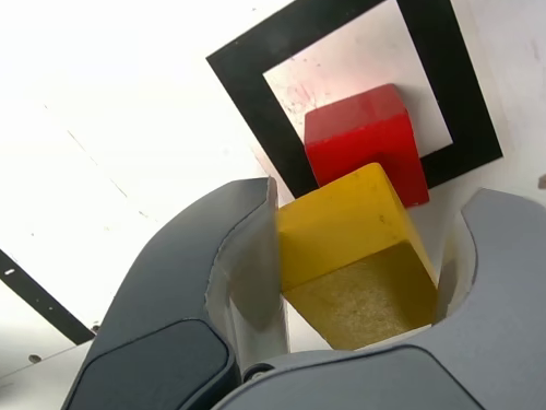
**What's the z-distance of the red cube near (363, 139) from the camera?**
Approximately 0.161 meters.

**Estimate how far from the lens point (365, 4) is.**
Approximately 0.173 meters.

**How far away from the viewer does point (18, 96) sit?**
Approximately 0.204 meters.

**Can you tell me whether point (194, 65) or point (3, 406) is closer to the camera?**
Point (194, 65).

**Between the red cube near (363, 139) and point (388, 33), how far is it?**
Approximately 0.051 meters.

